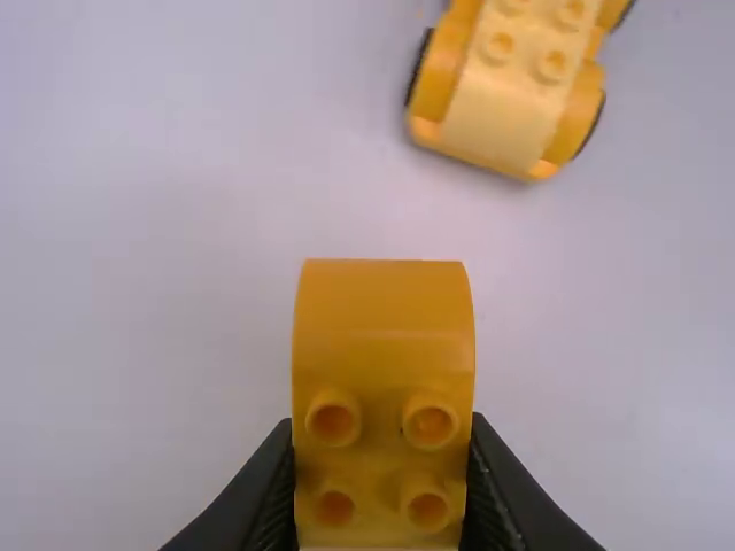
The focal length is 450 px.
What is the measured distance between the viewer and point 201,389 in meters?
0.16

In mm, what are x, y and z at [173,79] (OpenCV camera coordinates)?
(-75, -74, 164)

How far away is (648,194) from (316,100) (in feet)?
0.42

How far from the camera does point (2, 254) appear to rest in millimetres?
164

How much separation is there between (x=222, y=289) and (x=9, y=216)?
0.08 metres

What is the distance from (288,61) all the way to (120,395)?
13.8cm

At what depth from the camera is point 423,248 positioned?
0.538 feet

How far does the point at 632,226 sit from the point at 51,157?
0.708 feet

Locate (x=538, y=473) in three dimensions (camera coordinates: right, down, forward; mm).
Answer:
(59, 72, 164)

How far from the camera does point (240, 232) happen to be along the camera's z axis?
0.16 meters

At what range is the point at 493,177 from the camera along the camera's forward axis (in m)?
0.16

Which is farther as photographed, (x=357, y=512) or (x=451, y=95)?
(x=451, y=95)

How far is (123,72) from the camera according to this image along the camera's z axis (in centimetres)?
16.4

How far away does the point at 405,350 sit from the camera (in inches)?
2.96

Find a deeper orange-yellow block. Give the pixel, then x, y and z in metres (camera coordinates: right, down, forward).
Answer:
[381,343], at (0.001, 0.011, 0.075)

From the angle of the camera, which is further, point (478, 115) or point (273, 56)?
point (273, 56)

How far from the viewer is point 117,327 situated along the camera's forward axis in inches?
6.46

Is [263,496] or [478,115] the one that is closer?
[263,496]
